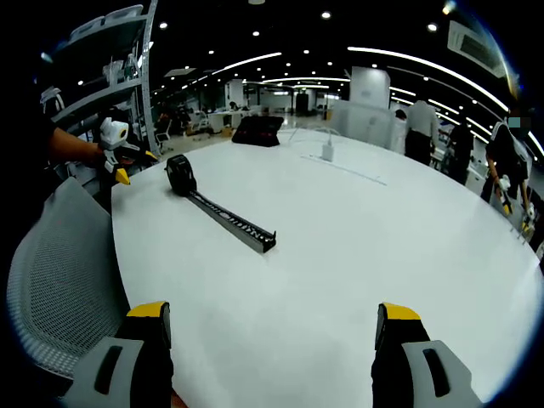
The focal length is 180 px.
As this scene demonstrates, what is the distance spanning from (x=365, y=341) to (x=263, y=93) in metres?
6.254

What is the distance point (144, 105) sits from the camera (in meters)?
0.743

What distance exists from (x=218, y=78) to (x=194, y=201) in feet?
19.744

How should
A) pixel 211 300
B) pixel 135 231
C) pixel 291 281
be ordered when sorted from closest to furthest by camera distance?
pixel 211 300, pixel 291 281, pixel 135 231

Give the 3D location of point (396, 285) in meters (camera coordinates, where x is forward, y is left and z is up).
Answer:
(0.183, -0.160, -0.090)

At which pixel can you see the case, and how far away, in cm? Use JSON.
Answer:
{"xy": [179, 173], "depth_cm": 34.5}

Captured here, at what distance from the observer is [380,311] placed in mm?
90

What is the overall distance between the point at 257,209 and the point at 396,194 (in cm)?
34.9

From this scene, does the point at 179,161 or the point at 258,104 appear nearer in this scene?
the point at 179,161

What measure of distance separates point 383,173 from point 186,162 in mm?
556

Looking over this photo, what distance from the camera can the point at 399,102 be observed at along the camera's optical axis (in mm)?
3740

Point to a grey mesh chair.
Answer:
[59, 280]

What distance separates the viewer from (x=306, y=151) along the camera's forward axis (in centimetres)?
60.8

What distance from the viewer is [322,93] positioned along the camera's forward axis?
4.522 m

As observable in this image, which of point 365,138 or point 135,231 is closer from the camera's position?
point 135,231

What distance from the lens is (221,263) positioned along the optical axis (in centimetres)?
21.7

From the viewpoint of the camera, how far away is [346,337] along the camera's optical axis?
139 mm

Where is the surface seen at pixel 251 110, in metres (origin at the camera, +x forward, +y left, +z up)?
(4.303, 0.619, 2.889)

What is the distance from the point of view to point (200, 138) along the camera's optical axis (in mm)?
3800
